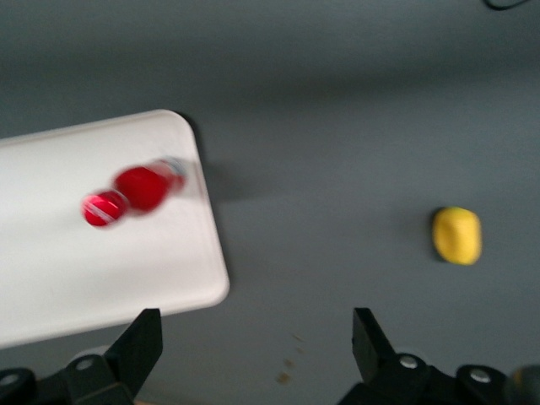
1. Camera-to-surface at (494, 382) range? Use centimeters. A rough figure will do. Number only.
8
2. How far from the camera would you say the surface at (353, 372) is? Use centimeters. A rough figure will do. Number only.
50
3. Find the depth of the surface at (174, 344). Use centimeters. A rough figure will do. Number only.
47
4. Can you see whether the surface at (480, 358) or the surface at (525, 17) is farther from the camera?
surface at (480, 358)
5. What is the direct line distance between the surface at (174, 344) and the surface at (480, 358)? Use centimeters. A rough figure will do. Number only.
48
